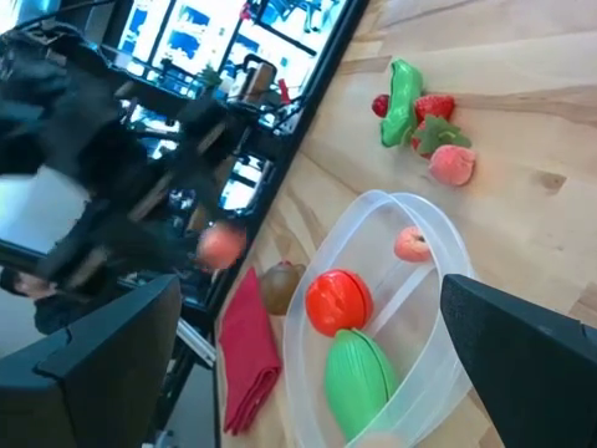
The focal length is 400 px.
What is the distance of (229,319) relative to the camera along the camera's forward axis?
65.8 centimetres

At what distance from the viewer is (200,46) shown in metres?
3.786

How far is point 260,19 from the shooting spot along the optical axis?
3656 millimetres

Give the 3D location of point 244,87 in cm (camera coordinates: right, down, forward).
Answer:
(-24.0, -60.0, 177.9)

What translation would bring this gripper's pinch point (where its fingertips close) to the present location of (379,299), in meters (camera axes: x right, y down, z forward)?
(0.060, 0.044, 0.227)

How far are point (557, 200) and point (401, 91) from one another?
0.201 meters

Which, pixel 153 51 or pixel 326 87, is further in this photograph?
pixel 153 51

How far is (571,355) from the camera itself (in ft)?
0.225

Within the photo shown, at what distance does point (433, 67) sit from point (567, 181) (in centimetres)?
22.1

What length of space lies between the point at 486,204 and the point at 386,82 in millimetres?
269

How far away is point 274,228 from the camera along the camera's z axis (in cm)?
68.2

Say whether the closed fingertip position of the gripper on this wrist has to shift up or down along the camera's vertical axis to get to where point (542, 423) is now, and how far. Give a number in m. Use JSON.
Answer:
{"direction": "down", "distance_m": 0.019}

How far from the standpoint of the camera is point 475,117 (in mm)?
322

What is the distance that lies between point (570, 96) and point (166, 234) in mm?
275

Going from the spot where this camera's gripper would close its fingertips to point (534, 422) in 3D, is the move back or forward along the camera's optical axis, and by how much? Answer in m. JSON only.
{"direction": "back", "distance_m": 0.032}

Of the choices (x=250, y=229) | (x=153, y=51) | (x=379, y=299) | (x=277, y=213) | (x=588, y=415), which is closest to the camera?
(x=588, y=415)

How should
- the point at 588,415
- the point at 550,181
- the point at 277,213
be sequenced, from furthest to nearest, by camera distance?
the point at 277,213 > the point at 550,181 > the point at 588,415

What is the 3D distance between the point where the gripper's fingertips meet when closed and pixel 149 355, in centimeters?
4.7

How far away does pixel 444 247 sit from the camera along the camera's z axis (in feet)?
0.768

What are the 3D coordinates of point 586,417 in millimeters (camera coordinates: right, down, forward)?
(46, 31, 67)

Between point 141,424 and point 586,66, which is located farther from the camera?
point 586,66

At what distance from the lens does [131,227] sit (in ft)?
0.917

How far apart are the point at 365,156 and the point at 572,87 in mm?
240

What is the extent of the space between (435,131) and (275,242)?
1.225ft

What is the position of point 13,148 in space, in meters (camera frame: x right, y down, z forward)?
(-0.196, -0.052, 0.269)

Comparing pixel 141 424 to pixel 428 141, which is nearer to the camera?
pixel 141 424

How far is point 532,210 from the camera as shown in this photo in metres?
0.243
